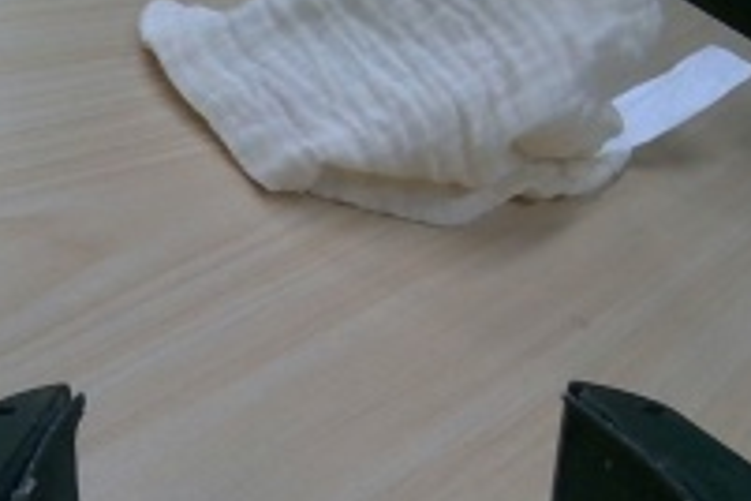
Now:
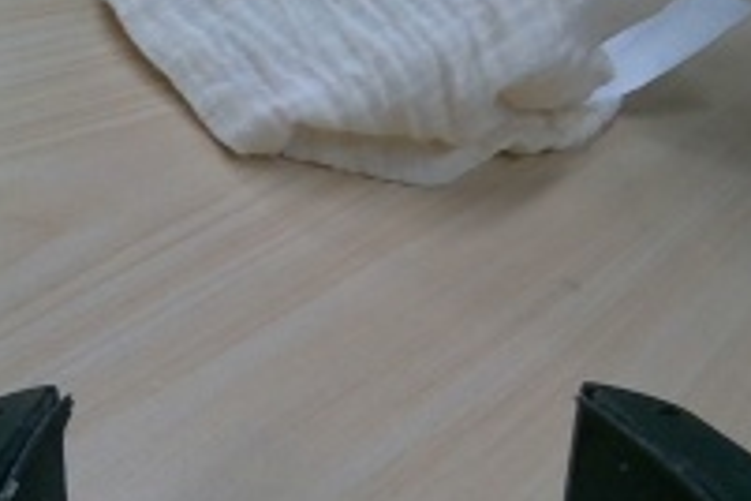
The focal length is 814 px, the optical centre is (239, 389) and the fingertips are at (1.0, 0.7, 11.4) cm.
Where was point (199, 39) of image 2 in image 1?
[236, 84]
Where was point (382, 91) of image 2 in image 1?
[405, 136]
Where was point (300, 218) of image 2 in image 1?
[325, 251]
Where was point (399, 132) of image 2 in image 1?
[420, 174]
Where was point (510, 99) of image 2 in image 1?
[523, 147]
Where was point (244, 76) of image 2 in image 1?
[276, 120]
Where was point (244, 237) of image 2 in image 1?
[273, 266]
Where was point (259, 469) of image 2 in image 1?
[283, 477]
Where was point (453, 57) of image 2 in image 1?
[471, 107]
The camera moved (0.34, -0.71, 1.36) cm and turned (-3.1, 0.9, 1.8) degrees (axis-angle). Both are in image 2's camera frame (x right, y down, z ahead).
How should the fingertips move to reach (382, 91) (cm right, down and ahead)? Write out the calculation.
In image 1: (405, 136)
Lens distortion: small
Without the rotation = (405, 136) rotated by (3.1, -0.9, -1.8) degrees = (386, 83)
Parallax in y = 83 - 91 = -8 px, too small to triangulate
Estimated depth ≈ 24.0 cm
Right of the camera = (x - centre x) * depth / focal length = (382 - 239) * 24.0 / 814 = 4.2 cm
Down from the camera = (y - centre y) * depth / focal length = (91 - 389) * 24.0 / 814 = -8.8 cm
Offset = (right, down, depth) - fingertips = (4.2, -8.8, 24.0) - (1.0, 0.7, 11.4) = (3.2, -9.5, 12.6) cm
If I closed now, would that point be between the fingertips? no
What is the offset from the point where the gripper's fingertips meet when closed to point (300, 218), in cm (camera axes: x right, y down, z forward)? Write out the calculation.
In image 1: (325, 251)
Lens distortion: small
Without the rotation = (325, 251) rotated by (3.1, -0.9, -1.8) degrees = (308, 203)
Parallax in y = 203 - 218 = -15 px
Pixels from centre = 203 - 389 = -186 px
Depth = (focal length * move down - pixels from centre * move ahead) / parallax = (814 * (-0.71) - (-186) * 1.36) / (-15) = (-577.94 - (-252.96)) / (-15) = -324.98 / (-15) = 21.7 cm
Right of the camera = (x - centre x) * depth / focal length = (300 - 239) * 21.7 / 814 = 1.6 cm
Down from the camera = (y - centre y) * depth / focal length = (218 - 389) * 21.7 / 814 = -4.6 cm
Offset = (right, down, depth) - fingertips = (1.6, -4.6, 21.7) - (1.0, 0.7, 11.4) = (0.6, -5.3, 10.3) cm
If I closed now, would that point be between the fingertips? no
